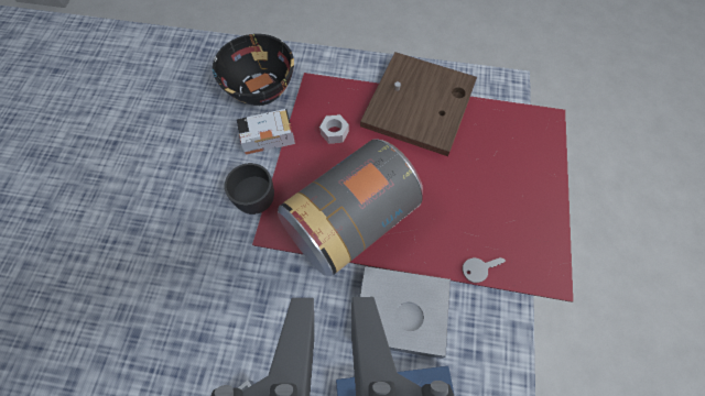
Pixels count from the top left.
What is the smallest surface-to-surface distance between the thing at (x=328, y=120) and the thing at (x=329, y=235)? 41mm.
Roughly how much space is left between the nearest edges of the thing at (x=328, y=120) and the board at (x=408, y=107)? 14mm.
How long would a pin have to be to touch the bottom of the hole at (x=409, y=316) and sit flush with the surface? 4mm.
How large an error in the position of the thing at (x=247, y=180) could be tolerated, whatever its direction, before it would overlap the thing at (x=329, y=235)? 24mm.
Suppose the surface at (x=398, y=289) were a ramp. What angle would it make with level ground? 0°.
